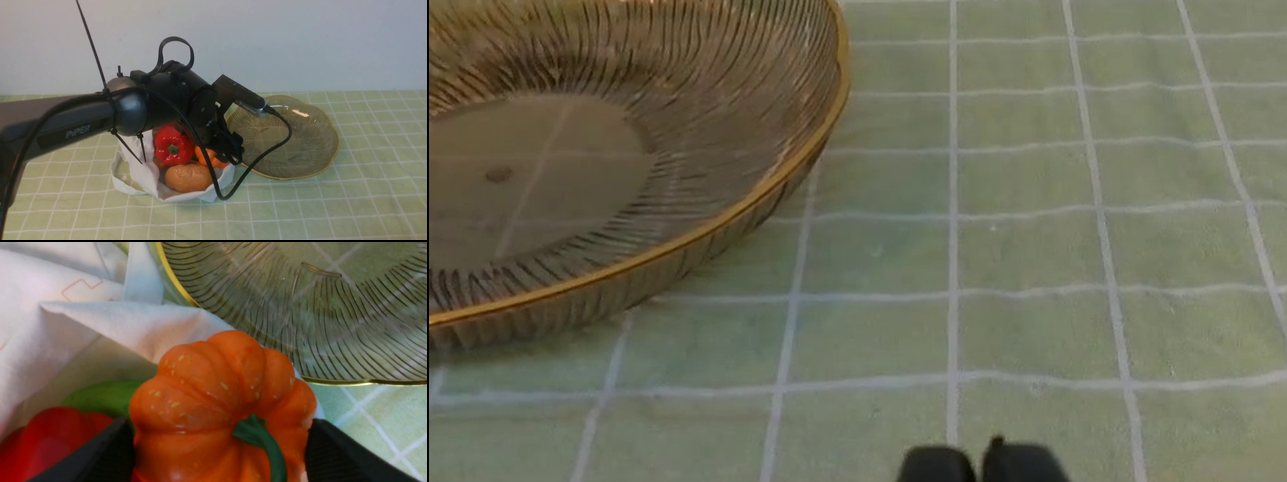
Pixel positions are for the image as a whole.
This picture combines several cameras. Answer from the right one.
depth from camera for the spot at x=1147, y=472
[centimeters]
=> About 30.8 cm
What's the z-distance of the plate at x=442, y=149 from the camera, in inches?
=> About 17.9 in
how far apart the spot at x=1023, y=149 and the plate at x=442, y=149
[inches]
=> About 8.1 in
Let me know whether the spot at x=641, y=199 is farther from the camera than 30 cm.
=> Yes
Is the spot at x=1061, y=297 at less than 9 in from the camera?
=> No
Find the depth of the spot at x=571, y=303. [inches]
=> About 13.6 in
